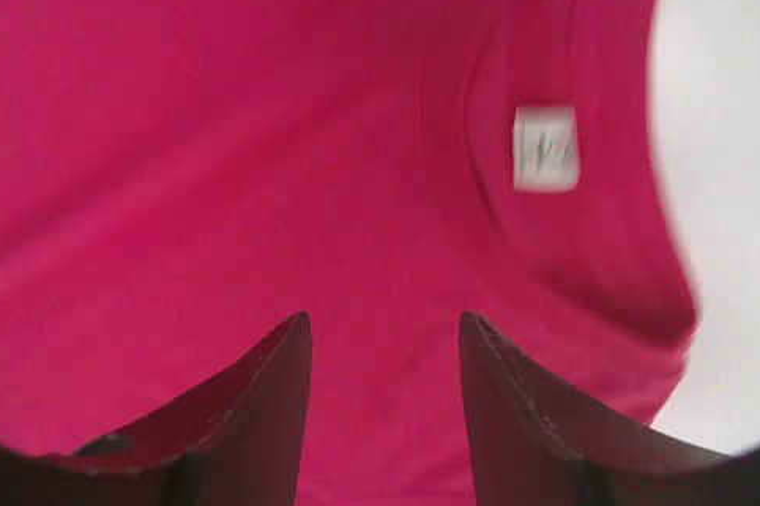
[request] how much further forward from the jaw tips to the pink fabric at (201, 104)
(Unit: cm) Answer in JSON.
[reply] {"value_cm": 13.4}
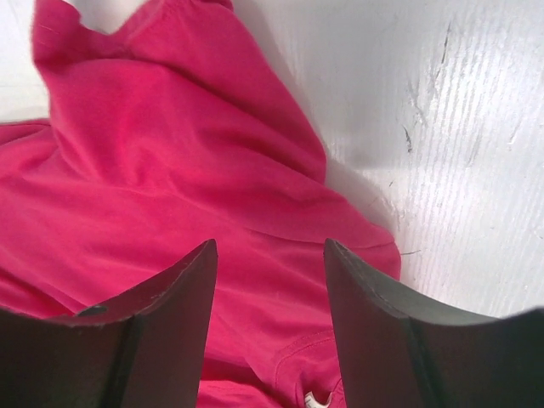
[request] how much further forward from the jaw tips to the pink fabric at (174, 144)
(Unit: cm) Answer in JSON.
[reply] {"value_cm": 6.1}
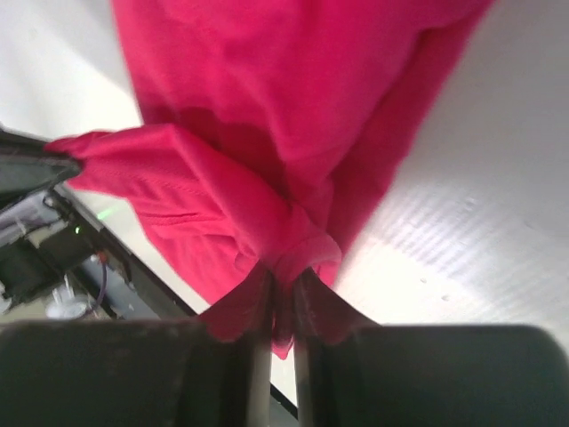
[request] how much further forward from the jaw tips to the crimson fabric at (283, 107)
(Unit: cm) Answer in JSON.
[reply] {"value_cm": 2.9}
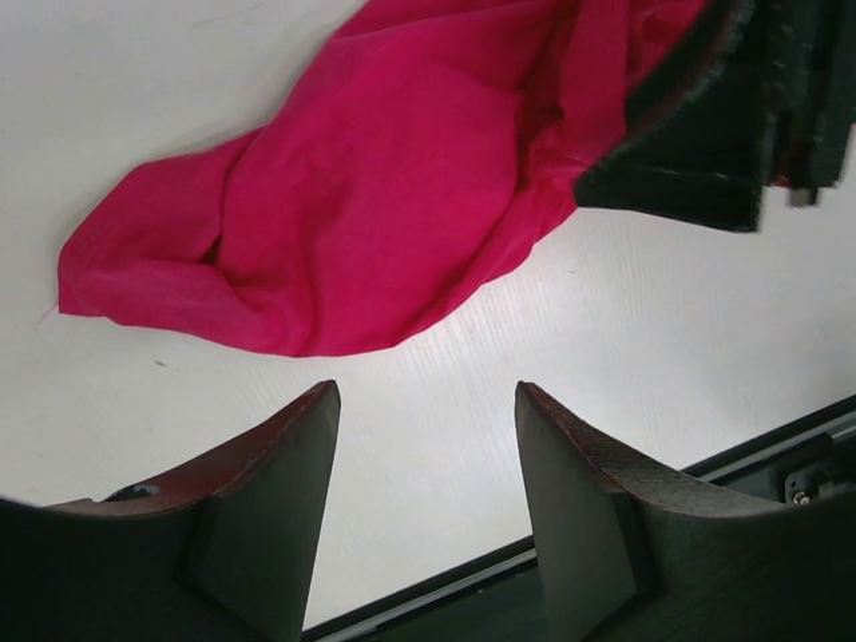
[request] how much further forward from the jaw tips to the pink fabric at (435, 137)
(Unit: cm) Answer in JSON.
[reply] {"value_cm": 21.0}
